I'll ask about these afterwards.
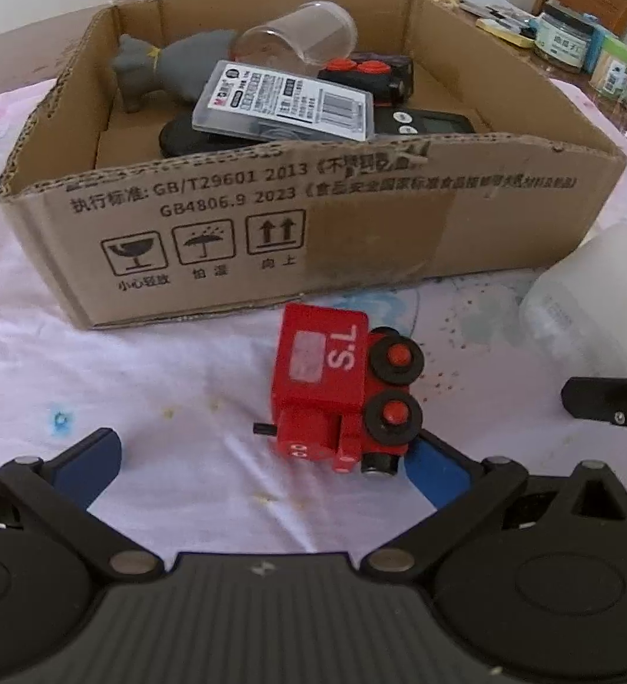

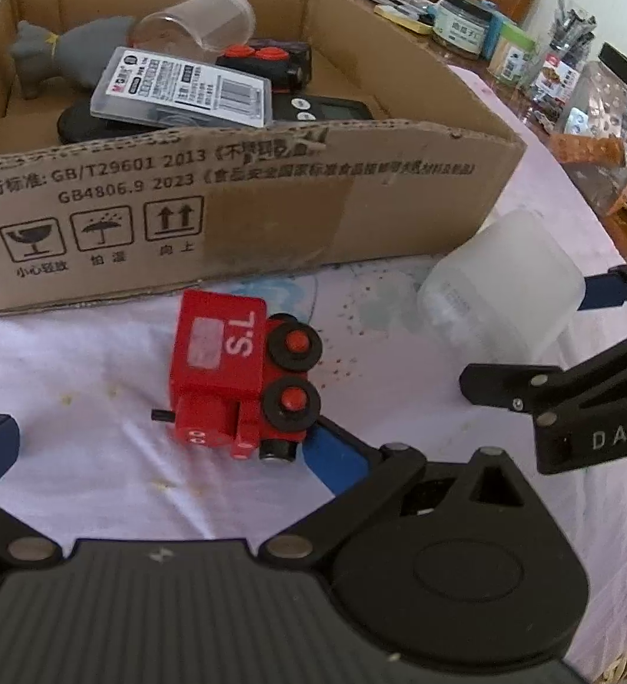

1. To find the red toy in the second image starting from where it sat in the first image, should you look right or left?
Left
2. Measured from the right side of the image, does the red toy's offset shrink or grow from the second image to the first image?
Shrink
